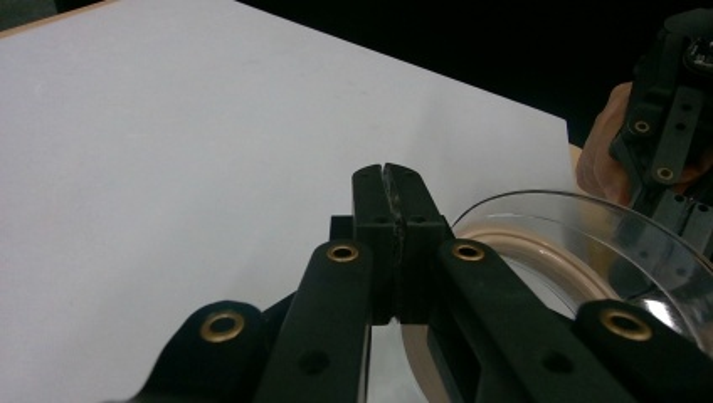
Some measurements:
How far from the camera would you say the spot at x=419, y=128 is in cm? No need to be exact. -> around 35 centimeters
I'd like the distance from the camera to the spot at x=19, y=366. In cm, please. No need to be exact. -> around 15 centimeters
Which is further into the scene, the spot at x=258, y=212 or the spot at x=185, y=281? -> the spot at x=258, y=212
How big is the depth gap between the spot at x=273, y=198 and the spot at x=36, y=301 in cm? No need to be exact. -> around 8 centimeters
